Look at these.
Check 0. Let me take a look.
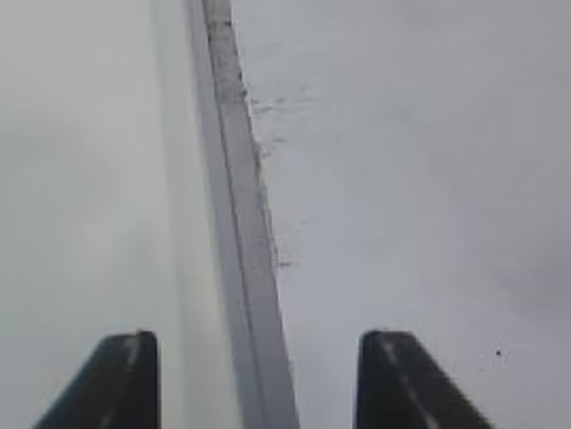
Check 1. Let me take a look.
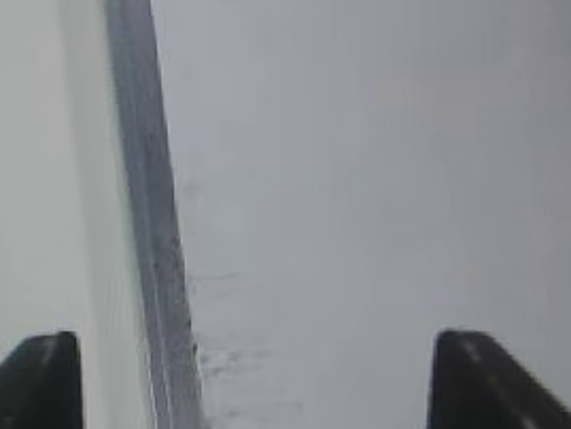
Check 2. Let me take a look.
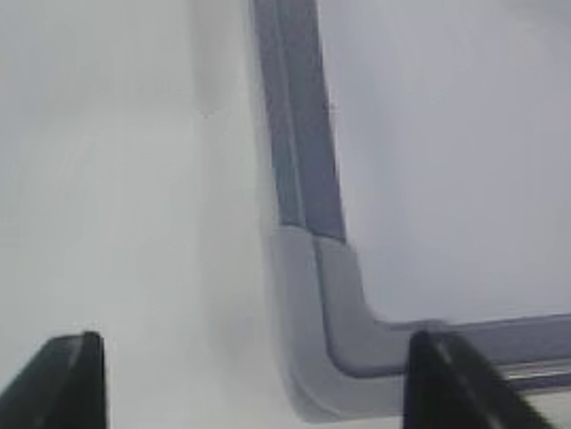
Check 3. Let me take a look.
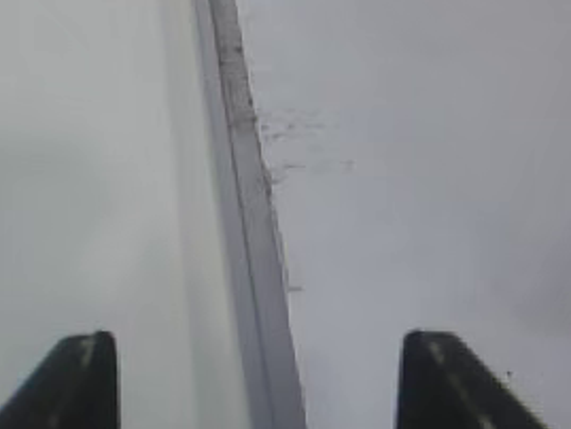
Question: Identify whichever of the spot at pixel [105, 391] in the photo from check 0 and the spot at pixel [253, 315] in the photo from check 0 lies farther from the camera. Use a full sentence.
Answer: Comparing how far the spot at pixel [105, 391] in the photo from check 0 and the spot at pixel [253, 315] in the photo from check 0 are from the camera, the farther is the spot at pixel [253, 315] in the photo from check 0.

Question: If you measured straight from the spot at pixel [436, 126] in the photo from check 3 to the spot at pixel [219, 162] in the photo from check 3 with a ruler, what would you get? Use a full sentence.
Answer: The vector from the spot at pixel [436, 126] in the photo from check 3 to the spot at pixel [219, 162] in the photo from check 3 has a length of 8.6 cm.

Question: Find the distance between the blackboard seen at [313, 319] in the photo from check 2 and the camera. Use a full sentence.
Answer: The estimated depth of the blackboard seen at [313, 319] in the photo from check 2 from the camera is 26.2 cm.

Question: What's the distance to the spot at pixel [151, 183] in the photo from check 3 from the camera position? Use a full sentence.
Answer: The estimated depth of the spot at pixel [151, 183] in the photo from check 3 from the camera is 39.4 cm.

